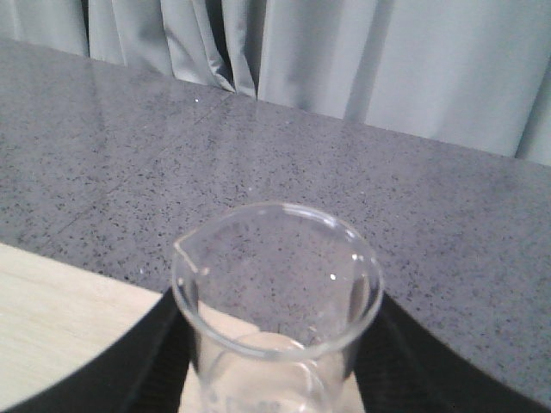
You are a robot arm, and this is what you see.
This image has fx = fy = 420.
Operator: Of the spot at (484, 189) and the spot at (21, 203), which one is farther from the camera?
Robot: The spot at (484, 189)
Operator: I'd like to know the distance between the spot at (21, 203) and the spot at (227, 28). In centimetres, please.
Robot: 28.4 centimetres
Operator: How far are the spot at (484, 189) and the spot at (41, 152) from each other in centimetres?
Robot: 38.0 centimetres
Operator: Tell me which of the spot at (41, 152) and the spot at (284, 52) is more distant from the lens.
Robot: The spot at (284, 52)
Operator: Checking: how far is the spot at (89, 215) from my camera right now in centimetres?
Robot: 28.4 centimetres
